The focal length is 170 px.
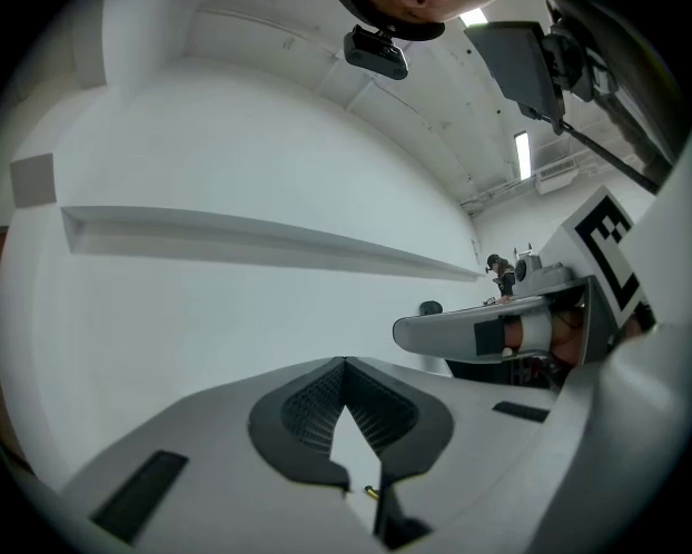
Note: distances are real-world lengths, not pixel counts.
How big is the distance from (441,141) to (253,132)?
2.418m

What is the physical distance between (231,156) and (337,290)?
0.893m

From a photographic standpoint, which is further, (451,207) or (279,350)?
(451,207)

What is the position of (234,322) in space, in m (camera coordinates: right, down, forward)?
(-0.471, 0.191, 0.617)

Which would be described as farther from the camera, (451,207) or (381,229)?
(451,207)

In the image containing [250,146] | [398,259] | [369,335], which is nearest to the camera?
[250,146]

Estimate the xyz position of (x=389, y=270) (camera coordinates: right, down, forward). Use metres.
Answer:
(0.352, -0.049, 1.316)

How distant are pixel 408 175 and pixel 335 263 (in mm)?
1574

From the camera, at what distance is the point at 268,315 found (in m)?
0.715

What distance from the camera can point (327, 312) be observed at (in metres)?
0.907

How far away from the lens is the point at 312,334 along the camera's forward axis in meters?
0.825

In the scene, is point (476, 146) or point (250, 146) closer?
point (250, 146)

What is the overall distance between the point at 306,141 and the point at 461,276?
9.123ft

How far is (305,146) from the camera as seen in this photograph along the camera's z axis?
87.5 cm

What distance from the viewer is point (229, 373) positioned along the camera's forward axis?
553 millimetres

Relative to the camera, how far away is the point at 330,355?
86.3cm

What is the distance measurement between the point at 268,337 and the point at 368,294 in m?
0.683

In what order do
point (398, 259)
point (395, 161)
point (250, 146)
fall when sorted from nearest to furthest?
point (250, 146), point (398, 259), point (395, 161)

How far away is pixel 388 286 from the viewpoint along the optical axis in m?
1.271

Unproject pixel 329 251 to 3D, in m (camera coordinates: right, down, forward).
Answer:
(-0.097, -0.152, 1.000)

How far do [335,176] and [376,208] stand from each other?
374 mm

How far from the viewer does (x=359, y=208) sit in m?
1.047

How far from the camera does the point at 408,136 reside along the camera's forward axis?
5.682ft
